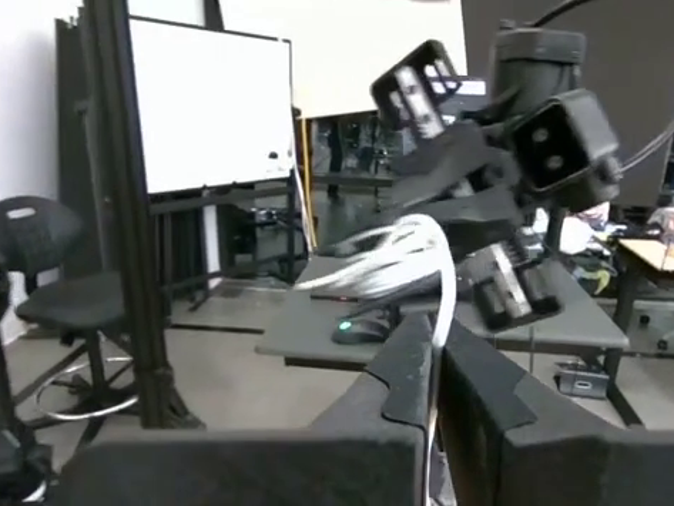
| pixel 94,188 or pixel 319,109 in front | Pixel 94,188 |
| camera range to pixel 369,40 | 3.20 m |
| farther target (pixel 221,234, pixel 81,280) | Pixel 221,234 |
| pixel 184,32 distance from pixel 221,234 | 1.32 m |
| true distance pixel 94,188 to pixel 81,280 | 0.53 m |
